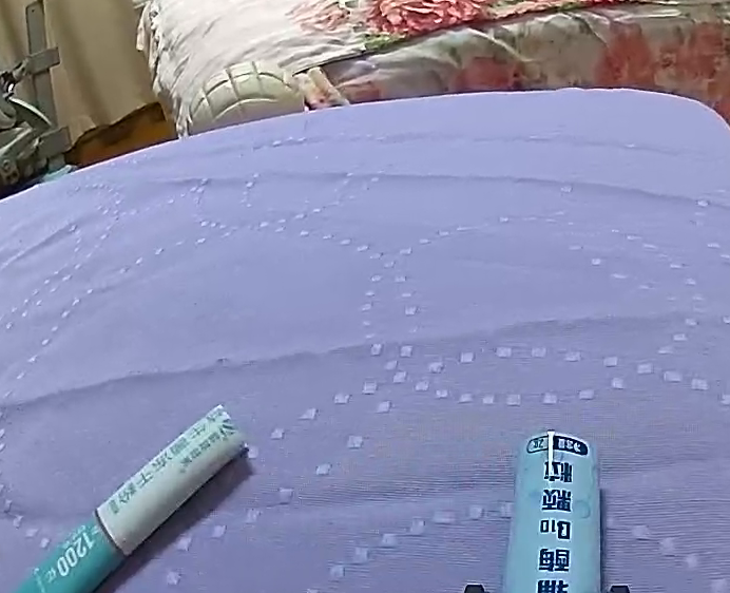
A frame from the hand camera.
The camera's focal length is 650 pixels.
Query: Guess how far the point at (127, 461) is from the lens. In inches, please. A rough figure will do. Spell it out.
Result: Seven inches.
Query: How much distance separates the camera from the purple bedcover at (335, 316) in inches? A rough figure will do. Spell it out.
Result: Eight inches.
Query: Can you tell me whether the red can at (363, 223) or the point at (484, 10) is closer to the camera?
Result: Red can not visible.
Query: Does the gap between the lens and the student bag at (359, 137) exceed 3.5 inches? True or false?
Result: Not in the image.
